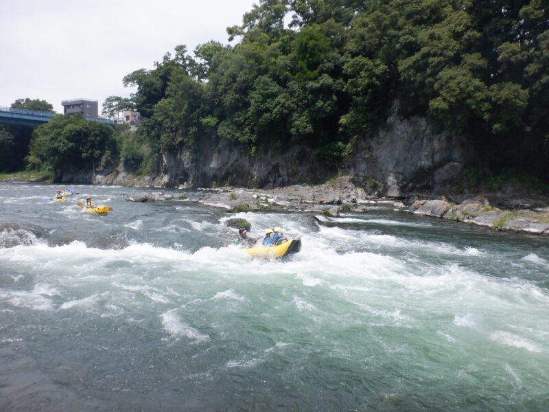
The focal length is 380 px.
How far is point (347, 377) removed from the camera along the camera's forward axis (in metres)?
6.20

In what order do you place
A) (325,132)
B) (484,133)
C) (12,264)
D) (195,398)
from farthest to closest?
1. (325,132)
2. (484,133)
3. (12,264)
4. (195,398)

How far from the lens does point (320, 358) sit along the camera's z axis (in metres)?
6.73

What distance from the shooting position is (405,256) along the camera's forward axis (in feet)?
44.7

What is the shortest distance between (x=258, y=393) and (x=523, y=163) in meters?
28.0

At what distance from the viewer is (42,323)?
7.75m

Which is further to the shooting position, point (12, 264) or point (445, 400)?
point (12, 264)

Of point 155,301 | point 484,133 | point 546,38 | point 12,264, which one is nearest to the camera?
point 155,301

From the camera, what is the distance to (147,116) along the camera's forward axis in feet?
185

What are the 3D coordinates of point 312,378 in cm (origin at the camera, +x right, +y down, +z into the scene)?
(62, 279, 614)

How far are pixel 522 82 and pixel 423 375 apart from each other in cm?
2244

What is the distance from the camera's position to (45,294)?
923 centimetres

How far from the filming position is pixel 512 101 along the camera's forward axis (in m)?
21.3

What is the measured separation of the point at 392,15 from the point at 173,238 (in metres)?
23.6

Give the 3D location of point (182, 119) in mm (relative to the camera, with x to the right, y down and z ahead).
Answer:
(-10988, -10330, 45531)

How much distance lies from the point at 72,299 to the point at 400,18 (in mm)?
28329

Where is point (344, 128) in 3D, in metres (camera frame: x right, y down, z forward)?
(6.08, -6.80, 33.12)

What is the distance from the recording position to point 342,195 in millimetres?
30203

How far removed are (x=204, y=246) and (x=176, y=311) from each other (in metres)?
6.10

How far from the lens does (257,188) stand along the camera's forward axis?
126 feet

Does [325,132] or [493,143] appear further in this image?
[325,132]

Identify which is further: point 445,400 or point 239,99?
point 239,99

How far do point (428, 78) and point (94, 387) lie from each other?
25396 millimetres
